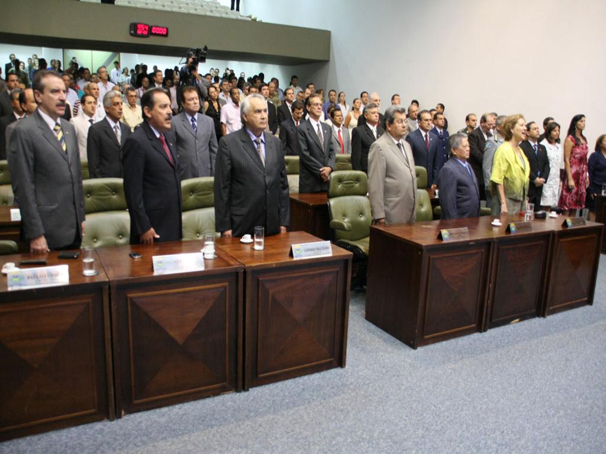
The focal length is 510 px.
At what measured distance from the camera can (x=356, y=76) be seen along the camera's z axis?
11.2 m

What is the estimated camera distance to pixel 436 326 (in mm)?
3209

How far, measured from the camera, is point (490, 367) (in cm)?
295

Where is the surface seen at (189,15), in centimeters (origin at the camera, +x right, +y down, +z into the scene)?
(-235, -436, 1042)

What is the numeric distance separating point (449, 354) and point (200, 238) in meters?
1.70

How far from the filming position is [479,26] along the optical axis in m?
8.02

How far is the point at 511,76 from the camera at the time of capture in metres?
7.59

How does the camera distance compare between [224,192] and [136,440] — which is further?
[224,192]

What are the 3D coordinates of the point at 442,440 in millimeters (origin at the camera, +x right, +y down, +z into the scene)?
(618, 947, 2242)

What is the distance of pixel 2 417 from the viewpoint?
79.7 inches

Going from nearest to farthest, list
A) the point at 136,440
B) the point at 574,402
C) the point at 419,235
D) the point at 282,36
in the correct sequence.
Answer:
1. the point at 136,440
2. the point at 574,402
3. the point at 419,235
4. the point at 282,36

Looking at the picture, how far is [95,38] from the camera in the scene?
31.4ft

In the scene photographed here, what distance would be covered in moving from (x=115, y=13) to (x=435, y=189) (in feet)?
25.0

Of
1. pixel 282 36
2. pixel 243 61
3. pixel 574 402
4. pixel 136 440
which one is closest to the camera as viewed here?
pixel 136 440

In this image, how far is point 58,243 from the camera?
2.66 metres

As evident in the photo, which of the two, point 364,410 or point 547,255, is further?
point 547,255

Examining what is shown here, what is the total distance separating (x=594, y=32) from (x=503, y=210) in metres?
3.78

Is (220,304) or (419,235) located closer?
(220,304)

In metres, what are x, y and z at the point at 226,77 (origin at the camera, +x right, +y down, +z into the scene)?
(-1.60, -3.13, 10.53)

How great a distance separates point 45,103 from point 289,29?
9.81 meters

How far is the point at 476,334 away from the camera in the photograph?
342 centimetres

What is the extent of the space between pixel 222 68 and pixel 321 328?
46.7 ft

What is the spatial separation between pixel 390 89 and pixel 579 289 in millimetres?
6866
